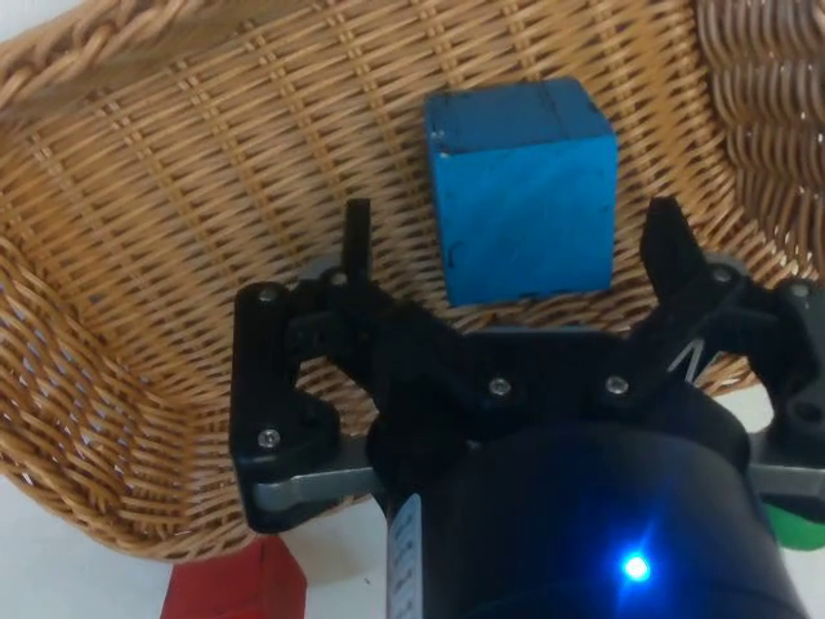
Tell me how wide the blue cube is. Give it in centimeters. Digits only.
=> 5.0
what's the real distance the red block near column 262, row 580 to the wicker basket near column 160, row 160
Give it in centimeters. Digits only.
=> 19.6
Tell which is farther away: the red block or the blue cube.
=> red block
